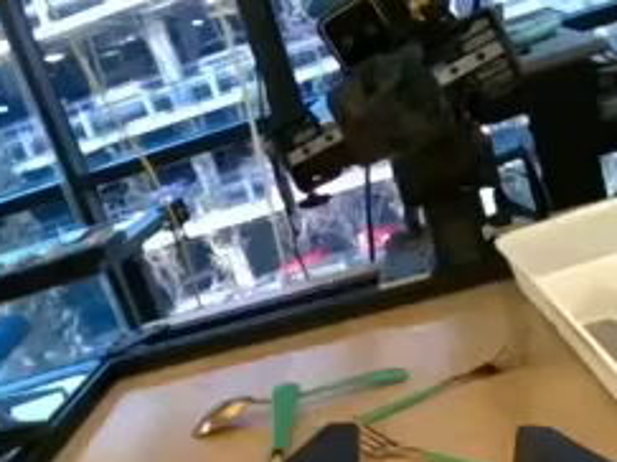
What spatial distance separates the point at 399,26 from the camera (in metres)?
0.599

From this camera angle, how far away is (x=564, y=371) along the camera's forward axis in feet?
1.719

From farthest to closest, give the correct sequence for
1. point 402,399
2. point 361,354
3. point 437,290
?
point 437,290 → point 361,354 → point 402,399

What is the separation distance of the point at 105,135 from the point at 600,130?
260.2 centimetres

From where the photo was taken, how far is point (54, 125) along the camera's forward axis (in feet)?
10.899

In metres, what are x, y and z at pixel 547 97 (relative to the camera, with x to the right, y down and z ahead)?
(0.296, -0.163, 1.030)

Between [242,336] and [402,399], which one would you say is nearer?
[402,399]

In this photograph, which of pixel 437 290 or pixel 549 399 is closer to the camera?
pixel 549 399

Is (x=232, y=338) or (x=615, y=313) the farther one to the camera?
(x=232, y=338)

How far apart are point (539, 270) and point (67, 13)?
2.929 metres

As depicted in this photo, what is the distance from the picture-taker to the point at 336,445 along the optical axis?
9.5 cm

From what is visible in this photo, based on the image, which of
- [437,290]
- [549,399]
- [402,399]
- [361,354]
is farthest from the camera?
[437,290]

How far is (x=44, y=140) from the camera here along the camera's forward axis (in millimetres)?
3367

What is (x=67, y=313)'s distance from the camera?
125.18 inches

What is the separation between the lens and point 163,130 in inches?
130.73

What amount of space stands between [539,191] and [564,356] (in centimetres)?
56.1

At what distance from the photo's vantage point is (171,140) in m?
3.323

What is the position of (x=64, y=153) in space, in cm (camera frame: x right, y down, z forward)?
(-96.0, -29.7, 333.6)

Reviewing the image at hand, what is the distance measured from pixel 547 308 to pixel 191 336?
38.7 centimetres

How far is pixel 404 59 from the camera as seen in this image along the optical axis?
558mm

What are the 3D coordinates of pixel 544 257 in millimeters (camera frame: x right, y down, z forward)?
(199, 23, 687)

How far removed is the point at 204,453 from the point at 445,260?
0.297 meters

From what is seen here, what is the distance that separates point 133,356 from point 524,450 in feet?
2.422
